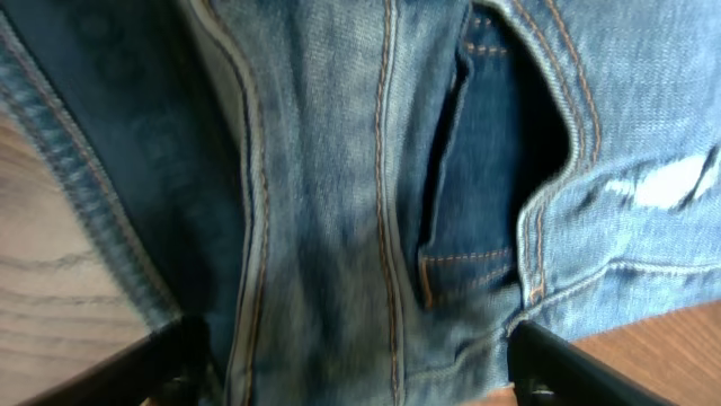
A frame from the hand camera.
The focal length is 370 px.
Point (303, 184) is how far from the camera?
8.5 centimetres
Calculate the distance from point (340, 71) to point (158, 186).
5.1 centimetres
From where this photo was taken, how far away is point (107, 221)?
8.9 centimetres
